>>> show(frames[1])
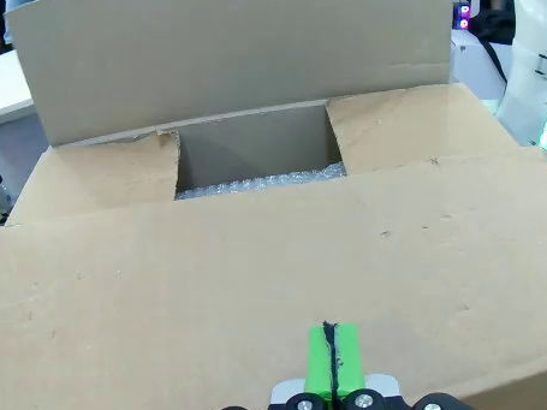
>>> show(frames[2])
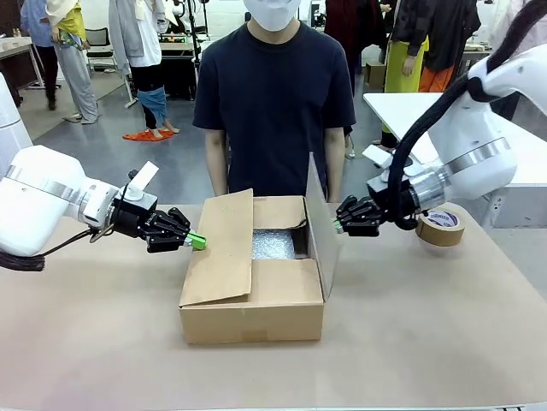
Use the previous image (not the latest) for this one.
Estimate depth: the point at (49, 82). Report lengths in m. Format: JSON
{"estimate_m": 0.314}
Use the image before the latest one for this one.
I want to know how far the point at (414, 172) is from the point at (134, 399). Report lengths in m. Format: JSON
{"estimate_m": 0.178}
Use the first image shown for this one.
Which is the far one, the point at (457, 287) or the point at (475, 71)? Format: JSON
{"estimate": "point at (475, 71)"}
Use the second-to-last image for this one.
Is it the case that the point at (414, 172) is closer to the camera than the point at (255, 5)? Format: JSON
{"estimate": true}
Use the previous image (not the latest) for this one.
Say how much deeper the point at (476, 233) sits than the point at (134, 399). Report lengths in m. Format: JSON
{"estimate_m": 0.037}
